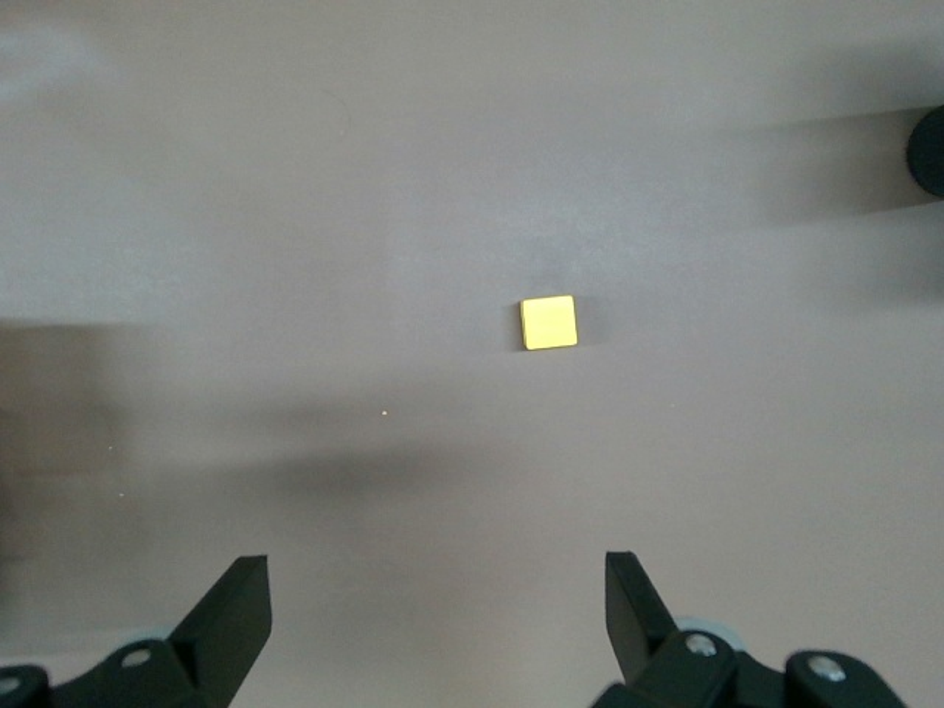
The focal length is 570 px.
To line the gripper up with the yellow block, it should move 8.9 centimetres right and 5.0 centimetres up.
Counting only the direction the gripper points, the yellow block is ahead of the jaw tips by 41.7 centimetres.
